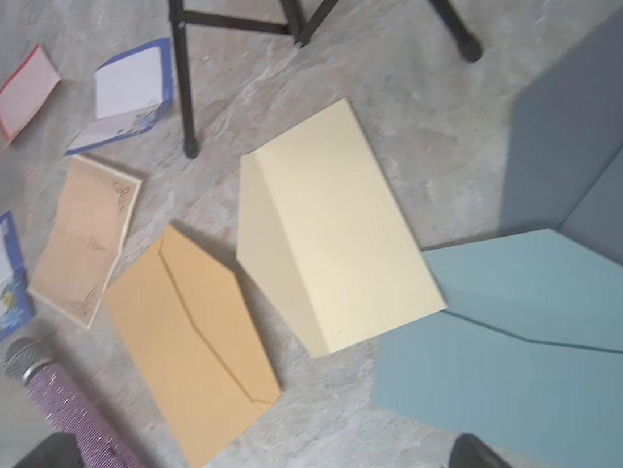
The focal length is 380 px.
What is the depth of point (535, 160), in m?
0.34
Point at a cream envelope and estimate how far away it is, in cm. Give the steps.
Position in the image: (330, 257)
Edge pixels: (273, 139), (368, 338)
Size in pixels = √((368 - 273)² + (338 - 139)²) = 221 px
True size ≈ 22.2 cm
Depth = focal length × true size / size in pixels = 380 × 22.2 / 221 = 38.2 cm
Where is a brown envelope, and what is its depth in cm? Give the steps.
Position in the image: (175, 304)
Edge pixels: (146, 249), (244, 430)
Size in pixels = √((244 - 146)² + (430 - 249)²) = 206 px
True size ≈ 22.0 cm
Depth = focal length × true size / size in pixels = 380 × 22.0 / 206 = 40.6 cm
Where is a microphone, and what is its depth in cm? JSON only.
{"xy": [111, 460], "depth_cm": 39.3}
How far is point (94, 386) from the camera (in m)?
0.46
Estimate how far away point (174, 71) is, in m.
0.51
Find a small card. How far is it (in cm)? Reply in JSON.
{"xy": [134, 84], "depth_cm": 53.0}
